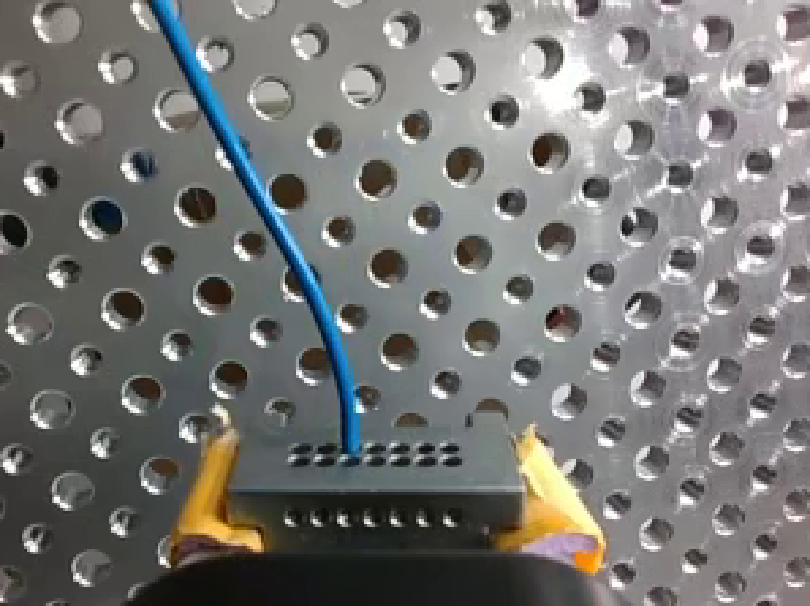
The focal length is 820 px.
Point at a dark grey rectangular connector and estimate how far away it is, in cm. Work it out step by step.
Location: (428, 493)
Endpoints: (228, 499), (521, 478)
Apparent span = √((521 - 228)² + (499 - 478)²) = 294 px
Physical span ≈ 4.3 cm
Depth = focal length · physical span / apparent span = 820 · 4.3 / 294 = 12.0 cm
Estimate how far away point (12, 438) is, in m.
0.187
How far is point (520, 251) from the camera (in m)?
0.192
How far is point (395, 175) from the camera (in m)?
0.184
